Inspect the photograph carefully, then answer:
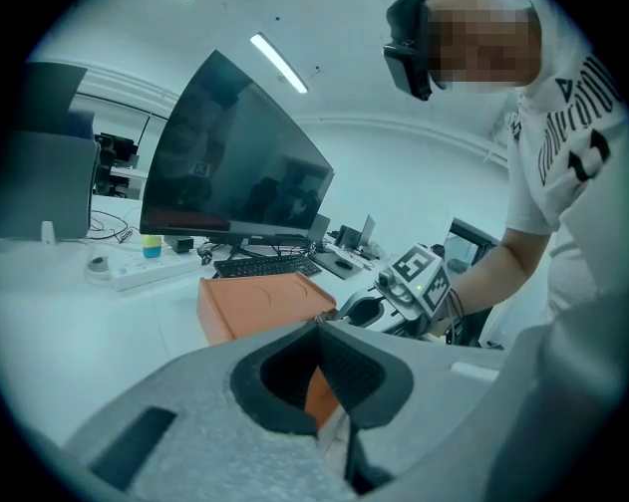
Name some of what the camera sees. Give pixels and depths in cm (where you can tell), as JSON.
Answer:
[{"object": "large dark monitor", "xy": [237, 167], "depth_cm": 30.6}, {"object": "desk", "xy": [88, 337]}, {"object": "white power strip", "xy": [148, 271]}, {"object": "container", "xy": [258, 301], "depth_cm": 24.7}]

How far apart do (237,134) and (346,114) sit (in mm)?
2998

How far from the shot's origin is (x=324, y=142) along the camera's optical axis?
2.764m

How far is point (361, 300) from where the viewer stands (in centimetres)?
23.8

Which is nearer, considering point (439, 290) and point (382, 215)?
point (439, 290)

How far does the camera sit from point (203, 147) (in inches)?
8.75

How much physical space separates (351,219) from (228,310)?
2.551 metres

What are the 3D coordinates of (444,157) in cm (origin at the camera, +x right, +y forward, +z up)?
(210.0, 174.8, 151.9)

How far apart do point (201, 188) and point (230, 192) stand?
0.072m

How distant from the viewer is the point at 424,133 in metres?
1.627

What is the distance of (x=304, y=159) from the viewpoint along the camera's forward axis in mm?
468

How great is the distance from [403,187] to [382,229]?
0.774 metres

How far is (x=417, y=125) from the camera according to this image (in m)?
1.581

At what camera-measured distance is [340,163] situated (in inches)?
102.80

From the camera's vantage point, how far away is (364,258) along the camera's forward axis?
1.723 metres

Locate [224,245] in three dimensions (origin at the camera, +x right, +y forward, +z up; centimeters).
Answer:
(-34.2, 52.7, 2.1)

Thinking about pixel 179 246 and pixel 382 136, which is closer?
pixel 179 246

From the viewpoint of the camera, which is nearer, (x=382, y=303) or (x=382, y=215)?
(x=382, y=303)
